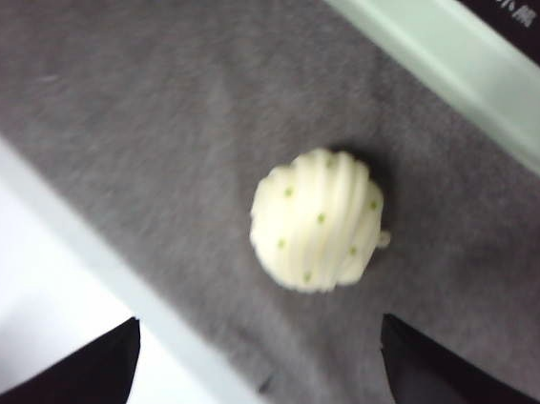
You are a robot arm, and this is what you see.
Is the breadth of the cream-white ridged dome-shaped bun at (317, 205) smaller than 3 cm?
No
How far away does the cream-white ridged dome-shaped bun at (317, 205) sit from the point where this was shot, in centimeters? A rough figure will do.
17 cm
